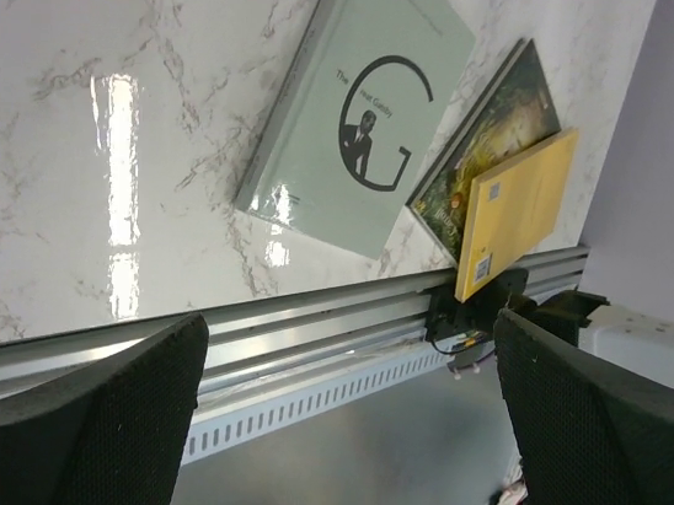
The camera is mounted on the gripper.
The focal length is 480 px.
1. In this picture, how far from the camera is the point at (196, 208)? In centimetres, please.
~33.3 cm
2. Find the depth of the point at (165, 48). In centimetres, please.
~28.7 cm
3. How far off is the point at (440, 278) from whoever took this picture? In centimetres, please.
~54.8 cm
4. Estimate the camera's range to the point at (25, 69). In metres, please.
~0.250 m
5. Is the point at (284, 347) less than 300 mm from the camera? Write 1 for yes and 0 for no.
0
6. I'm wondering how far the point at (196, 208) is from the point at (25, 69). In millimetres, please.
~122 mm
